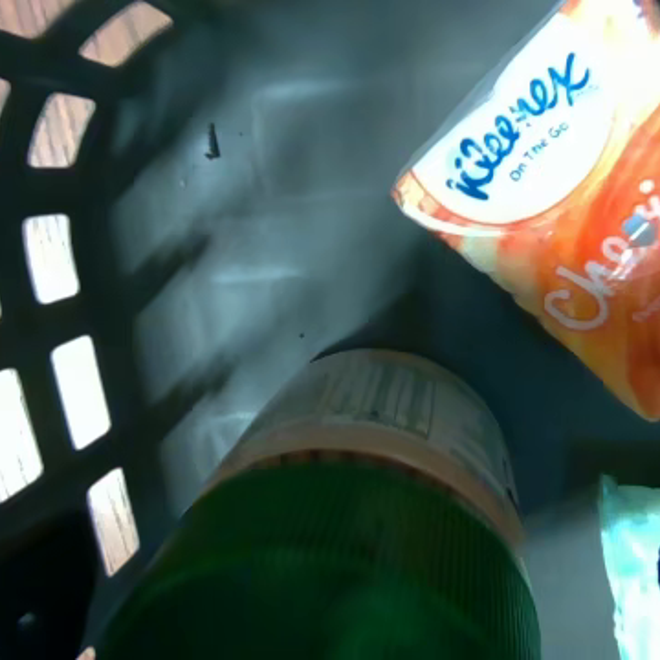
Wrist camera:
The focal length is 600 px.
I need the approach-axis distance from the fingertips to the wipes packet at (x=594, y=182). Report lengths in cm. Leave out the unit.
3.5
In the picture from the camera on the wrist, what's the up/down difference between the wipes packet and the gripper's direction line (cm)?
up: 5.0
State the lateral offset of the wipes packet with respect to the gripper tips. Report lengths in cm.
right: 4.0
